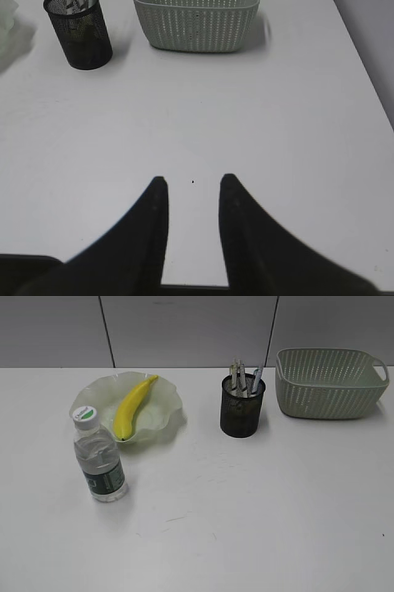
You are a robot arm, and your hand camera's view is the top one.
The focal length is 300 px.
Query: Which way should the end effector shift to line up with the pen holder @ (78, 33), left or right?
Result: Left
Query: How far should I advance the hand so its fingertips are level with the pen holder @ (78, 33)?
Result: 14.8 inches
